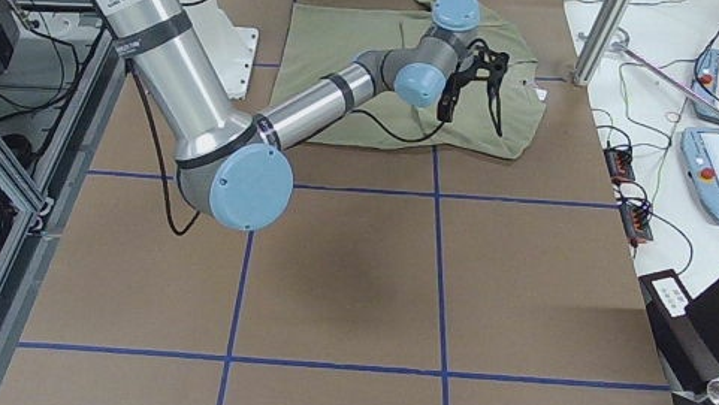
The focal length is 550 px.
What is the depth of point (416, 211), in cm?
120.9
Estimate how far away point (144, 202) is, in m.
1.222
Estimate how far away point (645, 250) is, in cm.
127.1
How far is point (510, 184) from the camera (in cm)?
125.2
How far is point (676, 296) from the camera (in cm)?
112.8
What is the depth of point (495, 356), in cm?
102.5
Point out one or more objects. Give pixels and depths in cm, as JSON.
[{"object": "long reacher grabber tool", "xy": [622, 39], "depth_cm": 168.8}]
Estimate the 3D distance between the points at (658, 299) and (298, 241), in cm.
74.8
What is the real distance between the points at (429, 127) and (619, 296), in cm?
55.0
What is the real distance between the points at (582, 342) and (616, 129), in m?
0.686
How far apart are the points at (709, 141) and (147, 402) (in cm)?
148.0
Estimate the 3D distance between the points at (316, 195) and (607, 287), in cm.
62.8
